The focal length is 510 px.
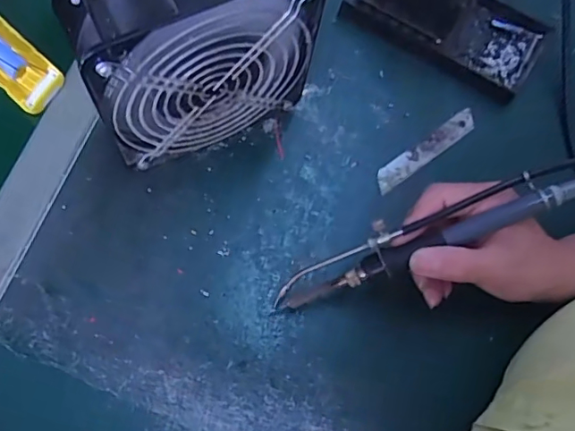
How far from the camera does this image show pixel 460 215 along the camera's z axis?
13.44 inches

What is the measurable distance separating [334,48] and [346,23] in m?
0.026

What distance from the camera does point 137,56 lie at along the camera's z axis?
0.274m

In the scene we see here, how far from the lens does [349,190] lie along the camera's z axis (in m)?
0.412

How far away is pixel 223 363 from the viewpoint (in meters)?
0.357

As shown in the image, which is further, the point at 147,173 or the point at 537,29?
the point at 537,29

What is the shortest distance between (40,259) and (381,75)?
1.023ft

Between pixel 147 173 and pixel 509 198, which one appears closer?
pixel 509 198

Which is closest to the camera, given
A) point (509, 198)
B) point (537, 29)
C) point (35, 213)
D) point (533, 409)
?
point (533, 409)

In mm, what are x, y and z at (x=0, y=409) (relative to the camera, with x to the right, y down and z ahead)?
(-200, 135, 324)

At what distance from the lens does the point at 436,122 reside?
44.3cm

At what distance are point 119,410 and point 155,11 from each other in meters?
0.256

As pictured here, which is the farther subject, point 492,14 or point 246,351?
point 492,14

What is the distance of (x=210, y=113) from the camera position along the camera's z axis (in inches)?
14.20

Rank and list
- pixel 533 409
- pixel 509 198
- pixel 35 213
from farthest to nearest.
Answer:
1. pixel 35 213
2. pixel 509 198
3. pixel 533 409

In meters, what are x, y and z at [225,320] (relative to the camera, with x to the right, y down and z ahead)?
(-0.047, 0.077, 0.366)

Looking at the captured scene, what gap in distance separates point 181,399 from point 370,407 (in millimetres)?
133

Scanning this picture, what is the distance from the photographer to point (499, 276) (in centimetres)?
33.1

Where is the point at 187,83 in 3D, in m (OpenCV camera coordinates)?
(-0.063, -0.080, 0.314)

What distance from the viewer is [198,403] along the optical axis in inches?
13.58

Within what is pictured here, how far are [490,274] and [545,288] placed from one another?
4.8 cm

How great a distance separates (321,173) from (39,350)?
251mm

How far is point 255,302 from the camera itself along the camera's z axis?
37.3 cm
